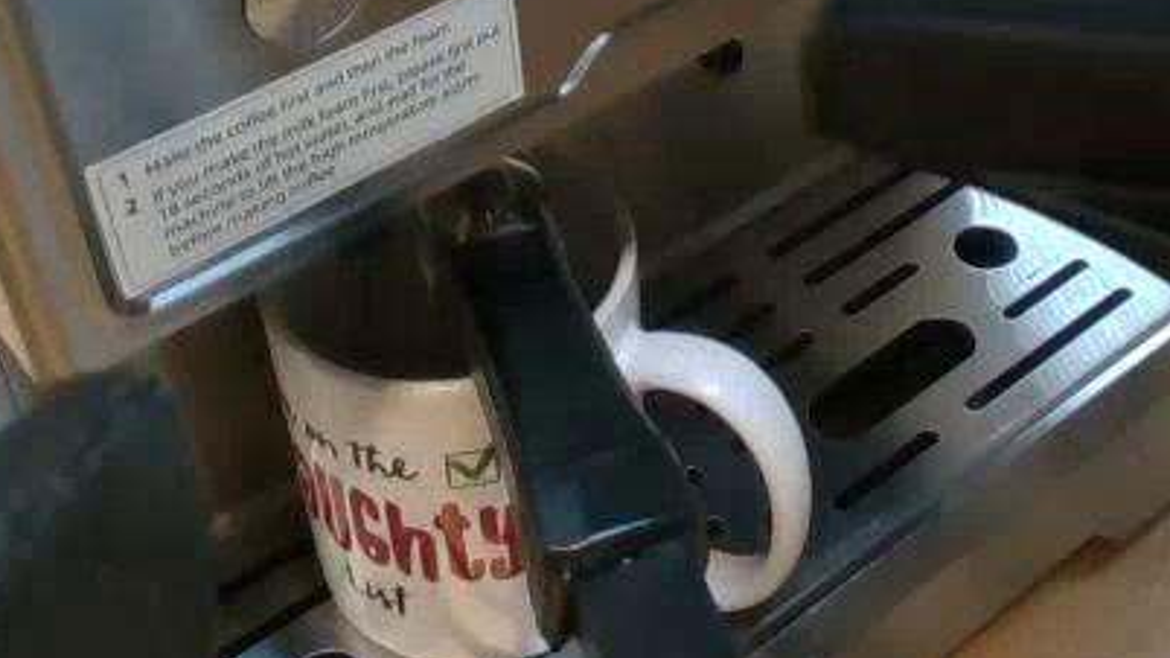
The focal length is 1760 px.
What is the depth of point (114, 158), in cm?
23.6
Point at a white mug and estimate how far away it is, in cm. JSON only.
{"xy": [406, 496], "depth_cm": 36.6}
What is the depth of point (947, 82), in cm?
22.7
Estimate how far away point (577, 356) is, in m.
0.285
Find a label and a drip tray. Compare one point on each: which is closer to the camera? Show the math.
Label: at (211, 184), depth ≈ 24.8 cm
Drip tray: at (1005, 394), depth ≈ 46.9 cm
Depths: 24.8 < 46.9
Closer: label
